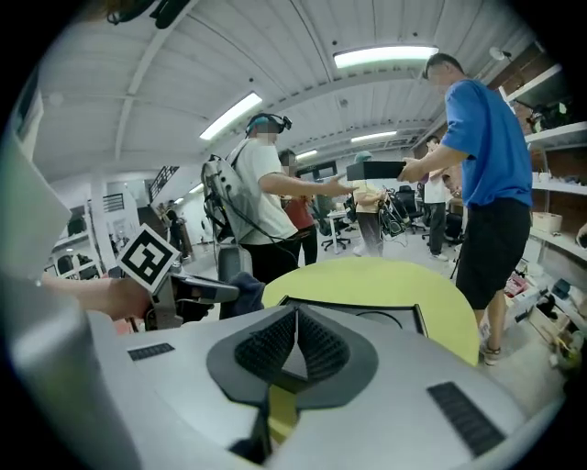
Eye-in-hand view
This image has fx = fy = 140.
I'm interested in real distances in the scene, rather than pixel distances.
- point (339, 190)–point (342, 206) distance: 7 feet
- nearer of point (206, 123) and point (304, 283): point (304, 283)
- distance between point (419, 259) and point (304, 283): 8 feet
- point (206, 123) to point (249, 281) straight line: 10 feet
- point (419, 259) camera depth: 6 feet
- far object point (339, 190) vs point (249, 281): point (339, 190)
